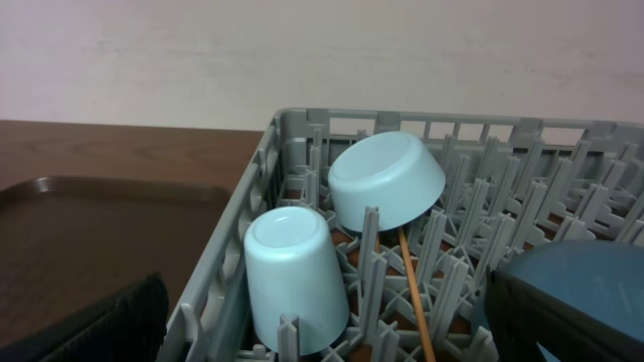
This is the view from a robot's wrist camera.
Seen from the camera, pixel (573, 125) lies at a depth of 0.420 m.
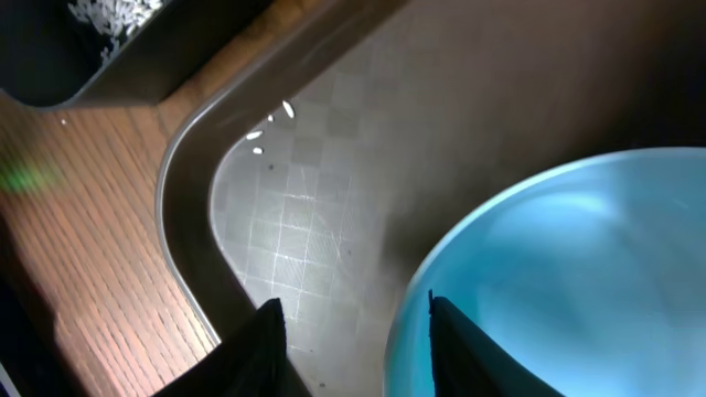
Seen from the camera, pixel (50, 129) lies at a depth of 0.173 m.
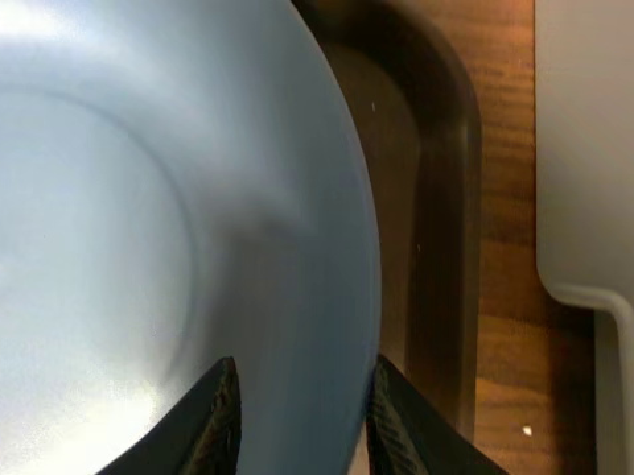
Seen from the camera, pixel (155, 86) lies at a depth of 0.124 m.
